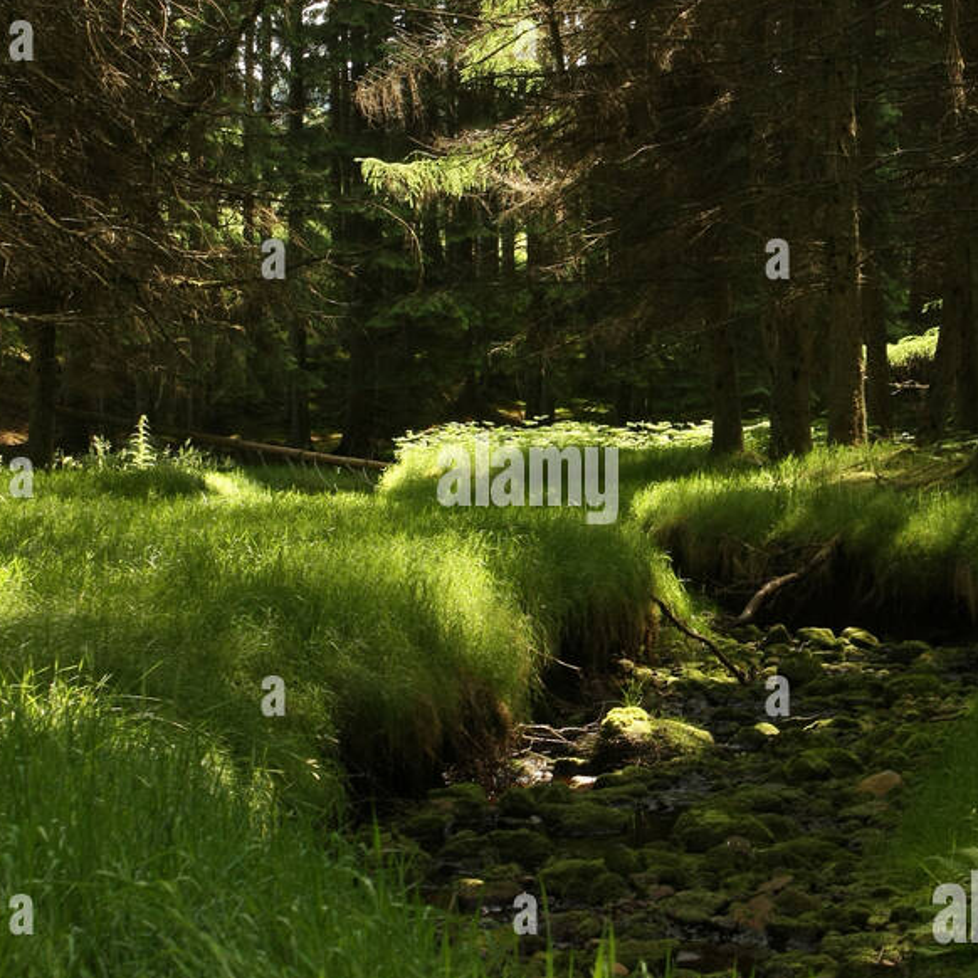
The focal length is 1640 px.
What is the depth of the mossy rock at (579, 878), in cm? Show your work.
Endpoints: (541, 882), (619, 881)
Real size ≈ 34.4 cm
Size in the image = √((619 − 541)² + (882 − 881)²) = 78 px
Distance from the camera = focal length × real size ÷ size in the image = 1640 × 34.4 ÷ 78 = 723.3 cm
